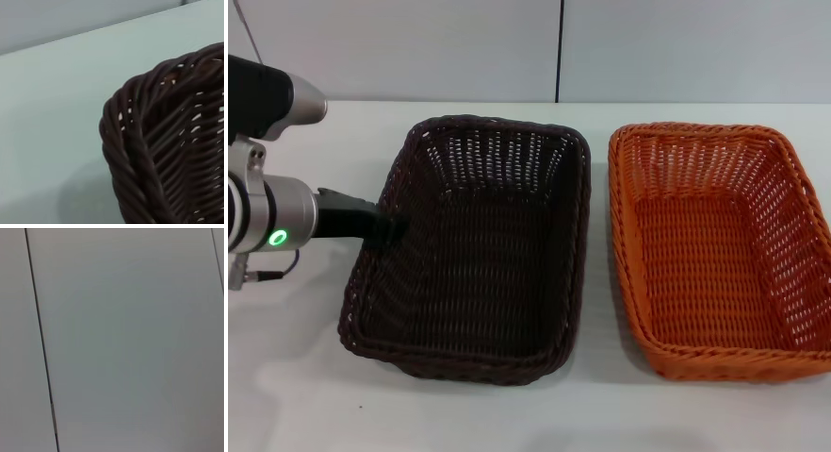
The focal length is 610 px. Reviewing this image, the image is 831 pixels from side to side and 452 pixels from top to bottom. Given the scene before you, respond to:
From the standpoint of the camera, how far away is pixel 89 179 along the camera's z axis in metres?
0.41

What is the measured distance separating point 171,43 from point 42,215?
190 mm

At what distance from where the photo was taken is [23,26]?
0.49m

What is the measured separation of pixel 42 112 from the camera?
0.46 metres

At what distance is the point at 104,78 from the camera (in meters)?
0.48

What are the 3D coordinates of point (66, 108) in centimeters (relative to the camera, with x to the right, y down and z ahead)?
(-3.4, -0.3, 46.4)

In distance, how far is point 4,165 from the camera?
0.42 metres

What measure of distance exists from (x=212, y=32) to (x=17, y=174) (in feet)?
0.68

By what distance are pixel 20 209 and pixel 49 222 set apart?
22 millimetres

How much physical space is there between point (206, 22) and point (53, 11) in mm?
129

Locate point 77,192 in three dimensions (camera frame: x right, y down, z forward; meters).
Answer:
(-0.023, 0.054, 0.408)

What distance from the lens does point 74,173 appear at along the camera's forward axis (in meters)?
0.42

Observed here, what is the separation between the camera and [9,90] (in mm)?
477

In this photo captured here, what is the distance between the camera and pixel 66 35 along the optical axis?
0.52 m

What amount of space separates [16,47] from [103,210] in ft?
0.58

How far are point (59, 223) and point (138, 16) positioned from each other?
21.2 centimetres

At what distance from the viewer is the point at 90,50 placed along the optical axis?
1.677ft

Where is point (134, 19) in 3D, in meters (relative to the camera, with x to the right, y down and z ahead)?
(0.019, -0.079, 0.527)
